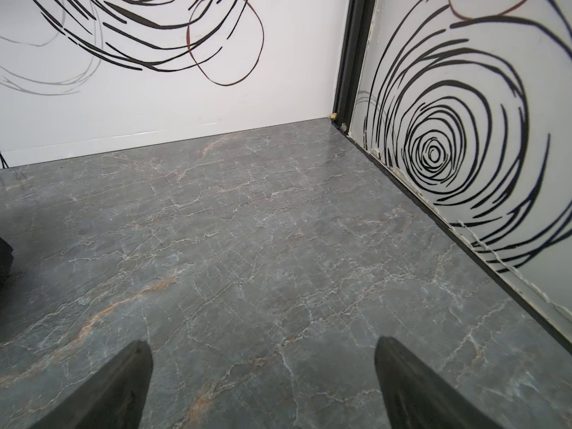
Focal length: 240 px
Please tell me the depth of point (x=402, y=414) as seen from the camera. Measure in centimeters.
8.4 cm.

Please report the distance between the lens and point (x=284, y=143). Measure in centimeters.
39.3 cm.

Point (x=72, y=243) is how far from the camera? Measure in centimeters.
23.9 cm.

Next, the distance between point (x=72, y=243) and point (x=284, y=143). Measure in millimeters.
308 mm.

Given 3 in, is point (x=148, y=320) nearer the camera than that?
No.

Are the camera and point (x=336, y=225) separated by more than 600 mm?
No.

